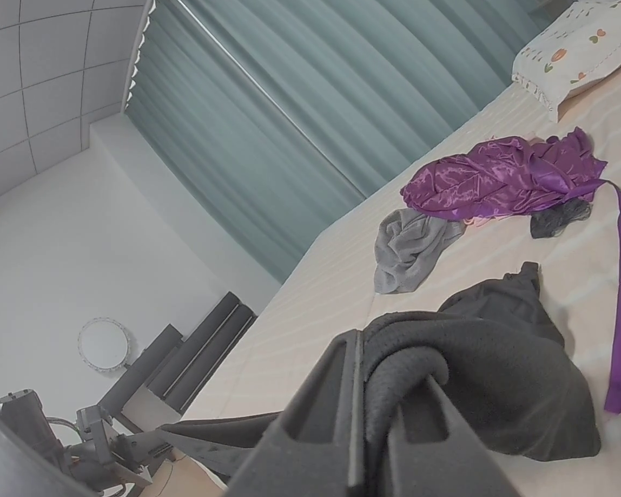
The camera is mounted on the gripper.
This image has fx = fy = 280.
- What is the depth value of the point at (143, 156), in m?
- That's 2.821 m.
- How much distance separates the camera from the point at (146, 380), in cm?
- Roughly 223.1 cm from the viewpoint.
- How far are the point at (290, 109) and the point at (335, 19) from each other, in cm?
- approx 69.1 cm
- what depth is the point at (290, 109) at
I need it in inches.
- Looks like 71.5 in.
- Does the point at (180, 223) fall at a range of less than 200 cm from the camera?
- Nope.
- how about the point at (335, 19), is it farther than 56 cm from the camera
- Yep.
